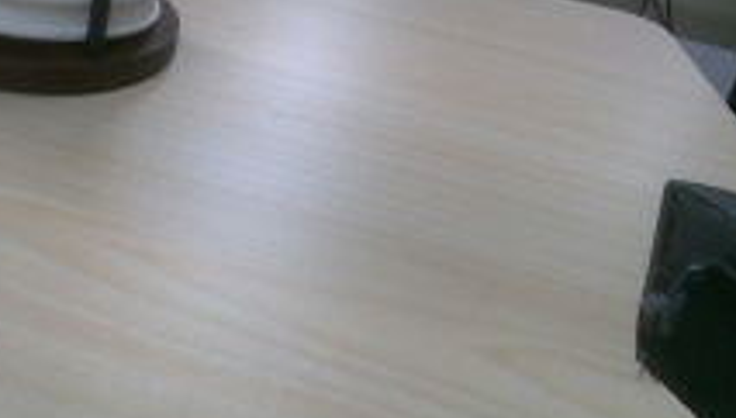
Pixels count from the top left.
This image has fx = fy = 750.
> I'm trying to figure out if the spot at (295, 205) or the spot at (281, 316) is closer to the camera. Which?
spot at (281, 316)
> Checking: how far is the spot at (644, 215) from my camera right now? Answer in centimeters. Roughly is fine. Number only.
27
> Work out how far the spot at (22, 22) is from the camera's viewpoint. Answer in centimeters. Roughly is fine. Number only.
23
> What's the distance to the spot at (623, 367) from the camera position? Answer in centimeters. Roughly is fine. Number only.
20
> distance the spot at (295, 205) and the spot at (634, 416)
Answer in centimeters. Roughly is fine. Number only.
10
